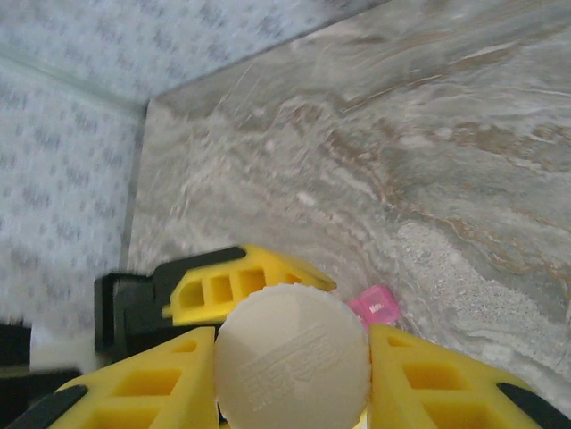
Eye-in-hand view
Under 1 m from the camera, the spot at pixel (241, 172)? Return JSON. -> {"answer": true}
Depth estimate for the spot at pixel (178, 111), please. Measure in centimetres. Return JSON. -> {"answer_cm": 69.6}
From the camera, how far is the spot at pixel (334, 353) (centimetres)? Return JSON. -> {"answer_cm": 8.0}
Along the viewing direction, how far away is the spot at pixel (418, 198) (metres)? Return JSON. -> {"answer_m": 0.385}
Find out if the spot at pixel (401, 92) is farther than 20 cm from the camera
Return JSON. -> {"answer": true}
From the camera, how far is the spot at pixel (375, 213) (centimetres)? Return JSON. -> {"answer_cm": 41.3}
